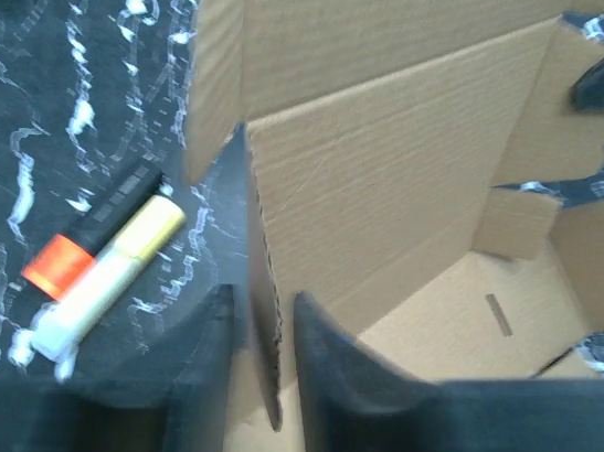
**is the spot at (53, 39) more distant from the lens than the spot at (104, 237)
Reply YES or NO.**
YES

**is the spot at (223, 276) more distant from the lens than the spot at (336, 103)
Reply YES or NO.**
YES

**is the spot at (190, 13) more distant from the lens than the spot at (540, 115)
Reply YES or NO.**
YES

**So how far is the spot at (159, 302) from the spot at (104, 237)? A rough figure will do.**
Going straight from the spot at (159, 302) to the spot at (104, 237) covers 0.05 m.

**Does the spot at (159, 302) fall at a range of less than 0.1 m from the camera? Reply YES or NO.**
NO

